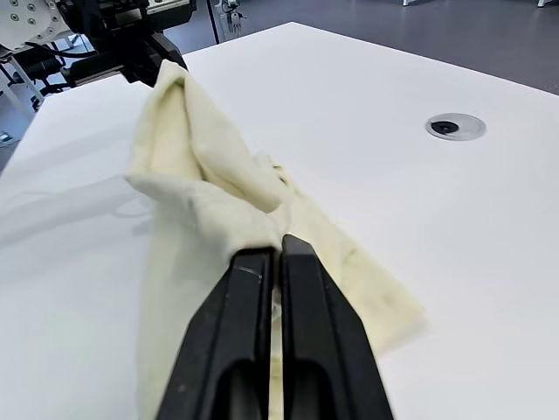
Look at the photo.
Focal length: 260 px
Operator: From this vantage point, how far off is the point at (60, 254)? Say it as you would aloud.
Robot: two hundred sixty-seven millimetres
Operator: Estimate the distance between the camera and the point at (517, 96). Say it as you would aloud.
Robot: three hundred eighteen millimetres
Operator: If you stretched a string from the point at (54, 258) straight to the point at (517, 96), how long would it be? Say it as you would aloud.
Robot: five hundred fifty millimetres
Operator: camera to the point at (160, 43) distance pls
Say it as you would aloud.
Robot: two hundred forty-four millimetres
Operator: At what distance from the camera does the point at (362, 147) appear? Say it as you would aloud.
Robot: three hundred four millimetres
